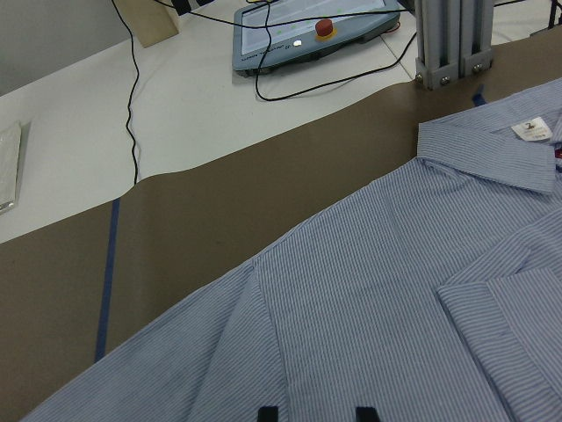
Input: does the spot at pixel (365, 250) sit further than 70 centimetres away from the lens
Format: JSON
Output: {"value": false}
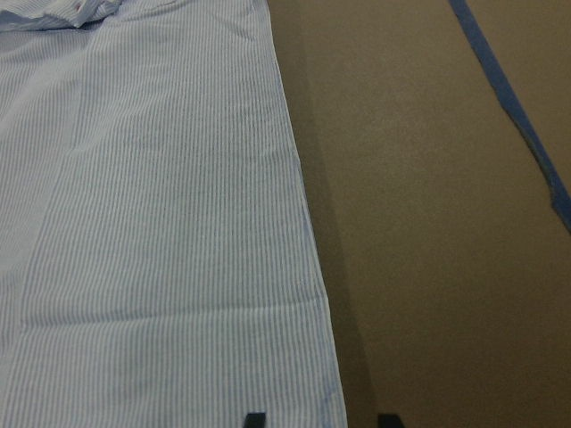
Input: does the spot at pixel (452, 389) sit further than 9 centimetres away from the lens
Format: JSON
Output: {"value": true}
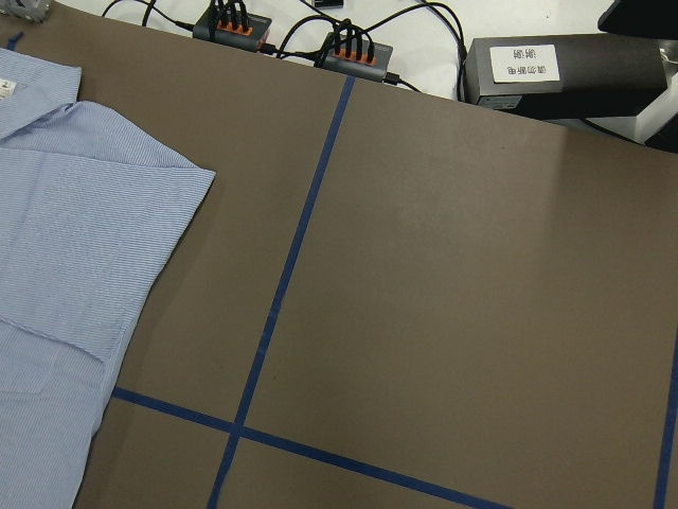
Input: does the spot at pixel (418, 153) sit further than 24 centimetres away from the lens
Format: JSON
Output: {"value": true}
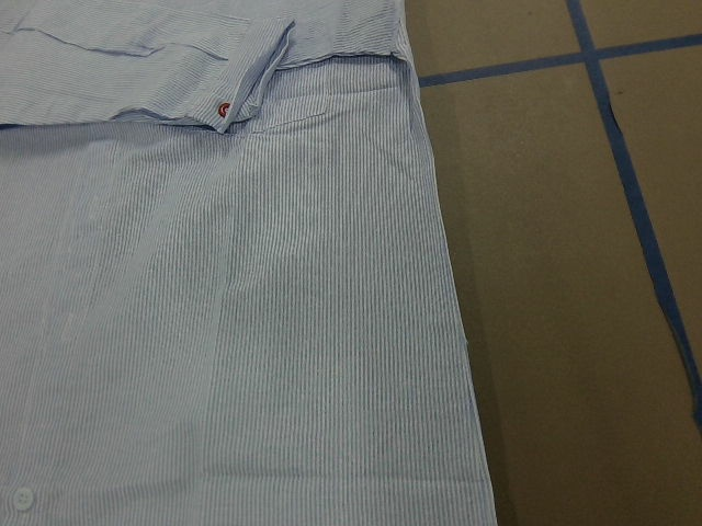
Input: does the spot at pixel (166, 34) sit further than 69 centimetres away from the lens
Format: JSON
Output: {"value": false}
